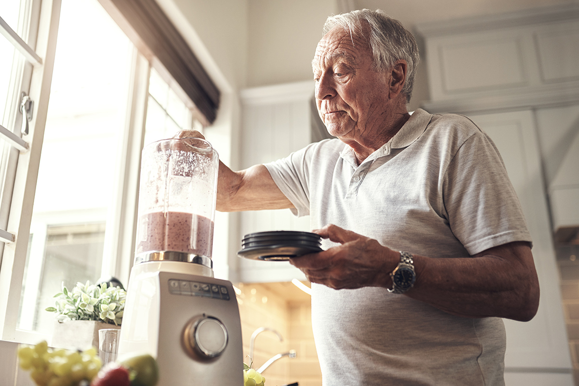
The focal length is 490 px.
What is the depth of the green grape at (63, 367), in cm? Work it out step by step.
Edge pixels: (62, 357), (62, 376)
Actual size ≈ 2.0 cm
Size in pixels = 376 − 357 = 19 px
Depth = focal length × actual size / size in pixels = 490 × 2.0 / 19 = 51.6 cm
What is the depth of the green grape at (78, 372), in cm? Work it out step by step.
Edge pixels: (78, 363), (78, 382)
Actual size ≈ 2.0 cm
Size in pixels = 382 − 363 = 19 px
Depth = focal length × actual size / size in pixels = 490 × 2.0 / 19 = 51.6 cm
